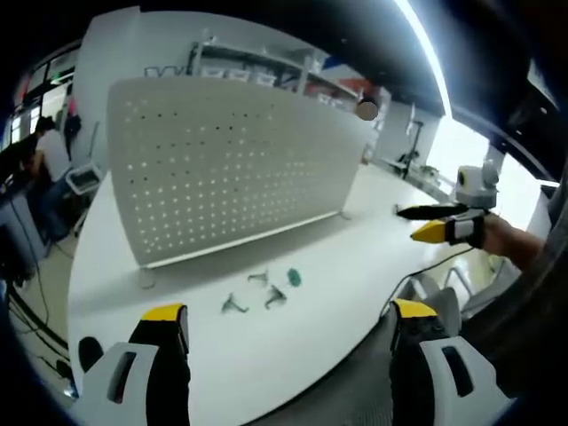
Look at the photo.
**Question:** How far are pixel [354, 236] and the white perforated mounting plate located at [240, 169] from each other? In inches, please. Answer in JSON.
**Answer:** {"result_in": 17.4}

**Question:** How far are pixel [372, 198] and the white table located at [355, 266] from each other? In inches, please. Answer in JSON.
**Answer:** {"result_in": 24.6}

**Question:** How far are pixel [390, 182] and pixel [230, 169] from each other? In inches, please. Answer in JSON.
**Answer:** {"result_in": 59.5}

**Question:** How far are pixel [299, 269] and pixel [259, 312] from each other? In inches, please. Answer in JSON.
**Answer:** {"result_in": 6.1}

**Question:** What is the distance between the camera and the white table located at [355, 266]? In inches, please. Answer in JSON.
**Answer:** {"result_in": 19.0}

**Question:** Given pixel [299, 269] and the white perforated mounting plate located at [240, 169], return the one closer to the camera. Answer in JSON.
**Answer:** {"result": "white perforated mounting plate located at [240, 169]"}

